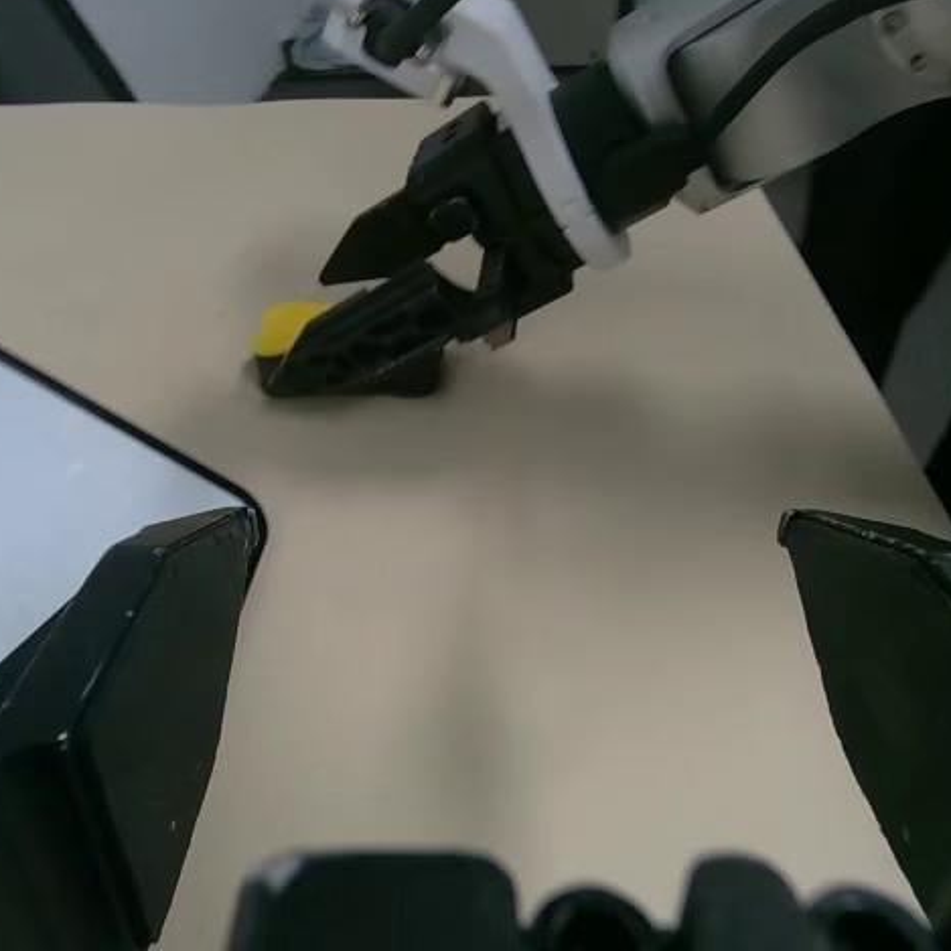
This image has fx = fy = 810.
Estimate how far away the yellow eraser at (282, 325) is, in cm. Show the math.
Real size ≈ 2.9 cm
Edges: (254, 356), (307, 300)
Size in pixels = √((307 - 254)² + (356 - 300)²) = 77 px
Depth = focal length · real size / size in pixels = 810 · 2.9 / 77 = 30.5 cm
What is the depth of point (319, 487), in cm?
25.6
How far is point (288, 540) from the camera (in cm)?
23.9
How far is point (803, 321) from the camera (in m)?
0.332
